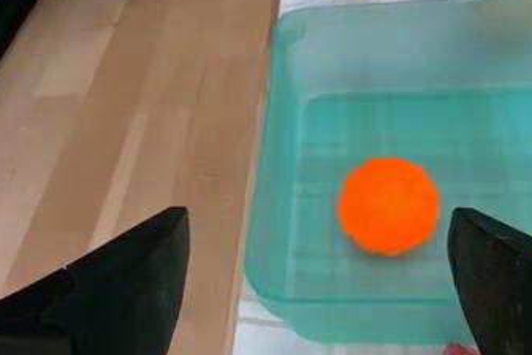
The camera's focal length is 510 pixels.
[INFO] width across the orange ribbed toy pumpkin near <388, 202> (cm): 5.0
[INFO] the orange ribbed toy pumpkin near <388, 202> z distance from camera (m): 0.256
